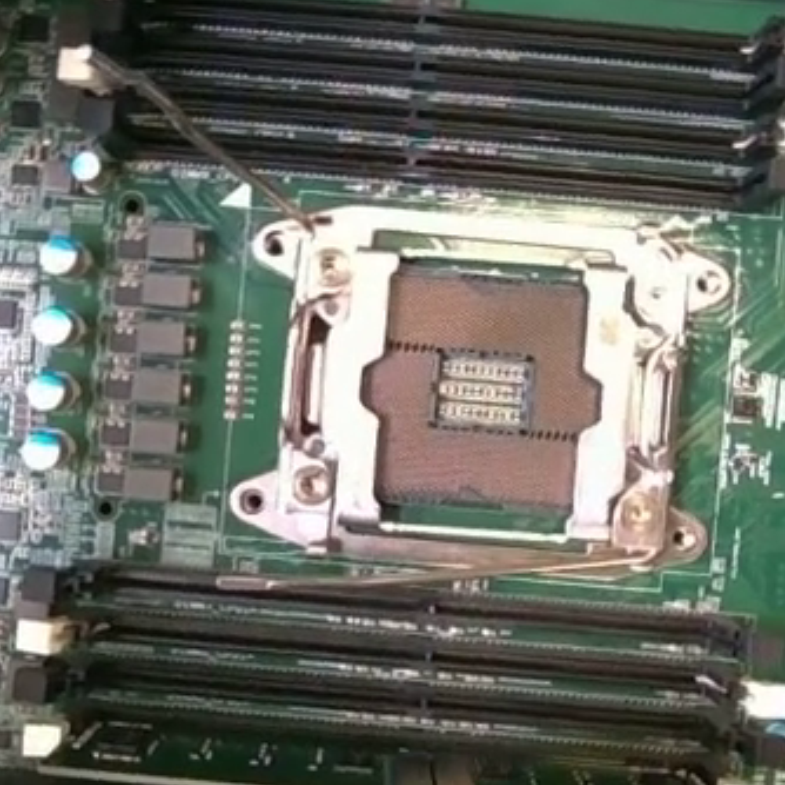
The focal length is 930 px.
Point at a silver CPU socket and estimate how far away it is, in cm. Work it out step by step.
Location: (478, 391)
Edge pixels: (288, 375), (675, 407)
Apparent size = √((675 - 288)² + (407 - 375)²) = 388 px
True size ≈ 8.3 cm
Distance = focal length · true size / apparent size = 930 · 8.3 / 388 = 19.9 cm
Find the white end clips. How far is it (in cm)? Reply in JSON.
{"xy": [765, 696], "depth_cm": 18.6}
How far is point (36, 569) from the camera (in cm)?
18.6
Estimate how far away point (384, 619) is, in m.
0.202
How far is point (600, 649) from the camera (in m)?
0.201
